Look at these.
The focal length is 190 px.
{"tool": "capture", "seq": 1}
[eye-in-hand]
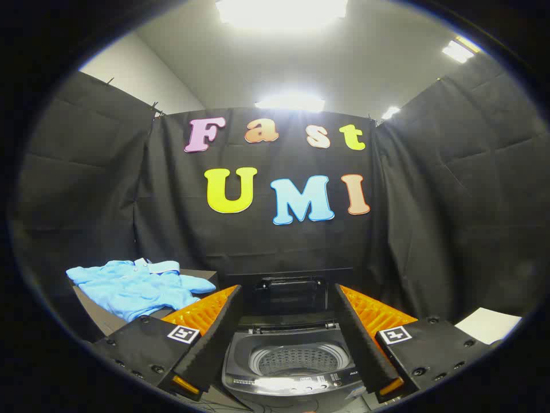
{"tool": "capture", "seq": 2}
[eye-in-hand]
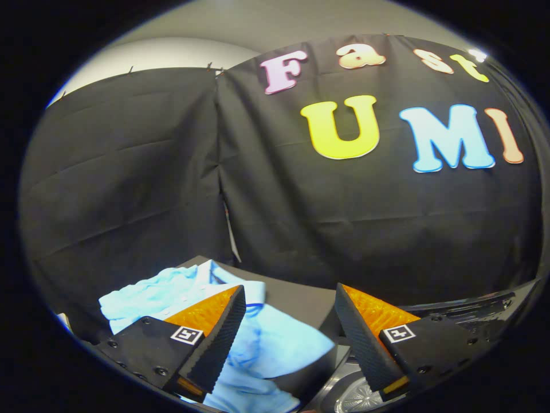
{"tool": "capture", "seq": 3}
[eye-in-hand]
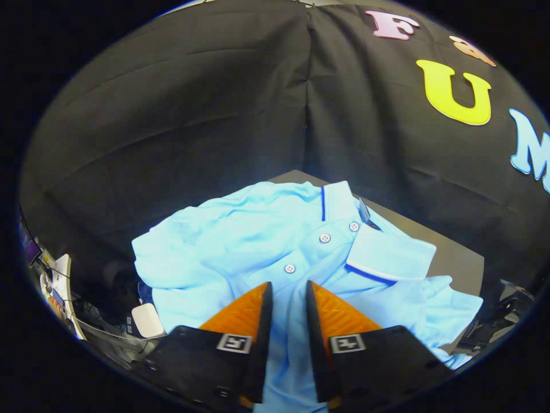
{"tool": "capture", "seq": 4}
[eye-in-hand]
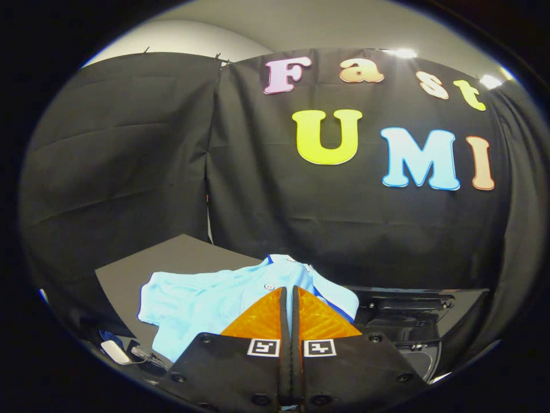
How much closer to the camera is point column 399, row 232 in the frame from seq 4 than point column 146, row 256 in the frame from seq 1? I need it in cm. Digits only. 25.9
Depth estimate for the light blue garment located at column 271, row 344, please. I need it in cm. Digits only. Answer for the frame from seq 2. 13.3
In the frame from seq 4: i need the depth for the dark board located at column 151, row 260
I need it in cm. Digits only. 33.8
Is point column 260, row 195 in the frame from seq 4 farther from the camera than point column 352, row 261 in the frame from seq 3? Yep
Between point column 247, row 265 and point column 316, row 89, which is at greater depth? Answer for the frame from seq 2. point column 247, row 265
